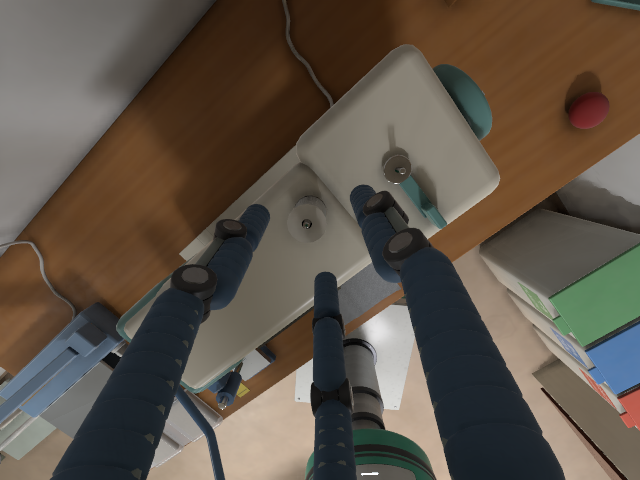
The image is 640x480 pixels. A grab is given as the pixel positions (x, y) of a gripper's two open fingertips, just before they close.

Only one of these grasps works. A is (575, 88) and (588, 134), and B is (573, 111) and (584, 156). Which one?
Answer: A

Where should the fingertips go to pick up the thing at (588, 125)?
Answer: [[578, 136], [585, 86]]

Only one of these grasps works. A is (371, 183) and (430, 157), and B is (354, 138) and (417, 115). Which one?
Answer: A

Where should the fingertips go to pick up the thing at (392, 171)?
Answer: [[394, 152], [436, 234]]

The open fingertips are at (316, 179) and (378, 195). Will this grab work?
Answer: No

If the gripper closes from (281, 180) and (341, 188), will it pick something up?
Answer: No

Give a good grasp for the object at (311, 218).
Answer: [[279, 207], [338, 225]]

